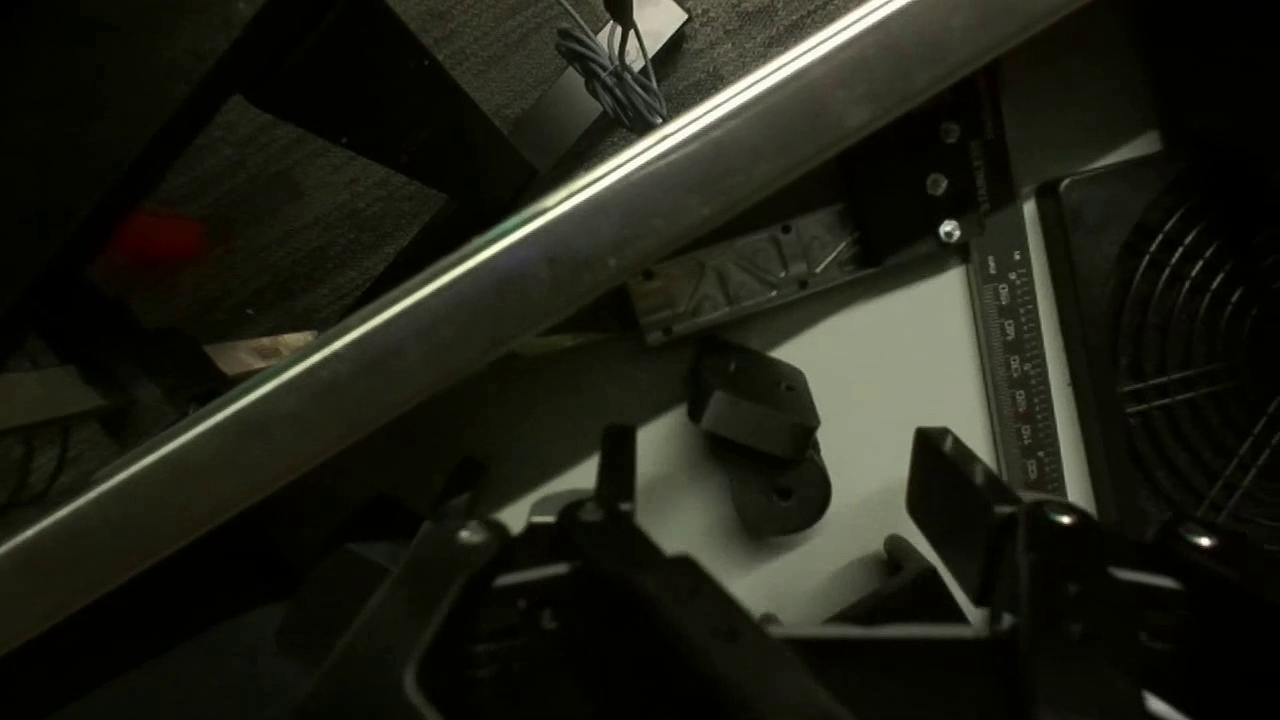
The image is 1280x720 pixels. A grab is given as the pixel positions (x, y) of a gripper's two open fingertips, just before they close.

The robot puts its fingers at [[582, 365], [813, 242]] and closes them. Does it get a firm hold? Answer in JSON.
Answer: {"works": false, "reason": "slips"}

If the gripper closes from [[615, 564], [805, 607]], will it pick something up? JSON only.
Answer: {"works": false, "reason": "misses"}

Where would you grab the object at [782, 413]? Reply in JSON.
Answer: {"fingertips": [[668, 461], [846, 373]]}

